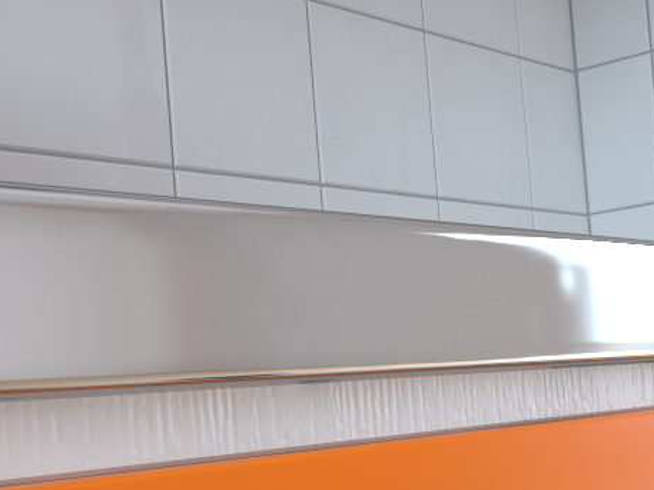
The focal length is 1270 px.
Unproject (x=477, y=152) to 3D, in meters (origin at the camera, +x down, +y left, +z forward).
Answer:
(-0.11, -0.17, 1.46)

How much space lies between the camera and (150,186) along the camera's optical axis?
1.10 metres

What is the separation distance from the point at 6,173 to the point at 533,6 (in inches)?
32.1

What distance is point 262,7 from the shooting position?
123 cm

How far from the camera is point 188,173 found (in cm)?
113

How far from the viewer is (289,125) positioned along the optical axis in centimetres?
124

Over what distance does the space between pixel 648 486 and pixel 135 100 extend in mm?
830

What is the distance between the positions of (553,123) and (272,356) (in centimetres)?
140

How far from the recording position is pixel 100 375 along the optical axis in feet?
0.67

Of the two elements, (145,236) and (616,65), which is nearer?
(145,236)

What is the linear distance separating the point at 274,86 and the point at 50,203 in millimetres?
1034

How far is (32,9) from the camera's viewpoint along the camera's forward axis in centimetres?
104

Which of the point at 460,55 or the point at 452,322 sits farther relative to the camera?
the point at 460,55

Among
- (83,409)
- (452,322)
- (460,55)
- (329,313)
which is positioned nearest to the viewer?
(83,409)

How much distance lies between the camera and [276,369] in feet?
0.77

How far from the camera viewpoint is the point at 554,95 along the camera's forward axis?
1.60 m

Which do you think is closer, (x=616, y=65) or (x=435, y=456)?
(x=435, y=456)

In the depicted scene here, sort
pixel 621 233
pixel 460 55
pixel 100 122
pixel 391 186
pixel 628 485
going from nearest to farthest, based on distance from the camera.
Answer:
1. pixel 628 485
2. pixel 100 122
3. pixel 391 186
4. pixel 460 55
5. pixel 621 233

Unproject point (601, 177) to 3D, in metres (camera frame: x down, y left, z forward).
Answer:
(-0.09, -0.35, 1.61)

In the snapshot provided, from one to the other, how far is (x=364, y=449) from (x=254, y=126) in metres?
0.97

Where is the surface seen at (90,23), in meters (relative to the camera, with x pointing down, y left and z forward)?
(-0.18, 0.19, 1.08)

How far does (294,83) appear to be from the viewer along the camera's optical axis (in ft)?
4.10

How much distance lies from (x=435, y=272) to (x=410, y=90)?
1124 mm
